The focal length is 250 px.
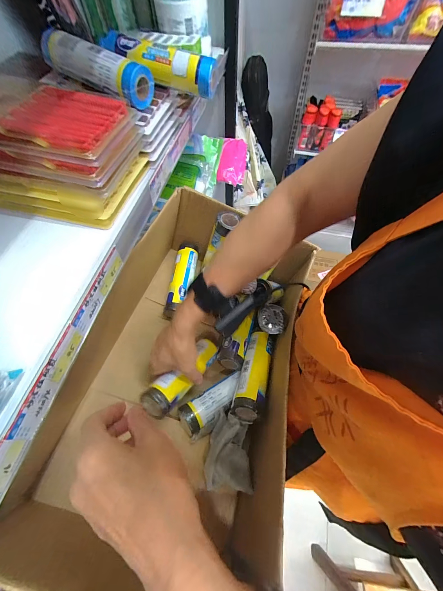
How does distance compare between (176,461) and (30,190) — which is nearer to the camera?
(176,461)

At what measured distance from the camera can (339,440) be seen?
0.231 m

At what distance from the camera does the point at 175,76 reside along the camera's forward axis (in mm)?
349

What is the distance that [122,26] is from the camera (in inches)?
21.60

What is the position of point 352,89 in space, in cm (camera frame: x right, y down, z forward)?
(53.8, -84.8, 103.2)

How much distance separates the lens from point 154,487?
160 mm

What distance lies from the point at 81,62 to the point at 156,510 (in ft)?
1.608

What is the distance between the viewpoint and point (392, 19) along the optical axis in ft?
2.251

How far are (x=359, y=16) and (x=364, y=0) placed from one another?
0.032m

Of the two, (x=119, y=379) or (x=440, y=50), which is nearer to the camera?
(x=440, y=50)

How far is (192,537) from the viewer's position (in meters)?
0.145

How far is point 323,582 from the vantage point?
94.0cm

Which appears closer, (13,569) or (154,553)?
(154,553)

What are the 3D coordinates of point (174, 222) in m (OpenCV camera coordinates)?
(-0.096, -0.150, 0.516)

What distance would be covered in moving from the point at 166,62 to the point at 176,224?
25.6cm

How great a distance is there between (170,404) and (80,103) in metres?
0.405

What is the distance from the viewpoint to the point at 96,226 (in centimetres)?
32.7

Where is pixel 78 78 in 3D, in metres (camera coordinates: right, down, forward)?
(-0.202, -0.307, 0.353)

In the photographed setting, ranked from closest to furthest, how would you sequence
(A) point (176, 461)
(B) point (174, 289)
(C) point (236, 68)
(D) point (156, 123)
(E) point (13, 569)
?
(A) point (176, 461), (E) point (13, 569), (D) point (156, 123), (B) point (174, 289), (C) point (236, 68)

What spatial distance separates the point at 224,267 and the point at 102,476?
0.717 ft

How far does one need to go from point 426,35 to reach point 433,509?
1.110 m

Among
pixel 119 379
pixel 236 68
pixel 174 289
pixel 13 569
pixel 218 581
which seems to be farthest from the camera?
pixel 236 68

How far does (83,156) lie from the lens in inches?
10.37
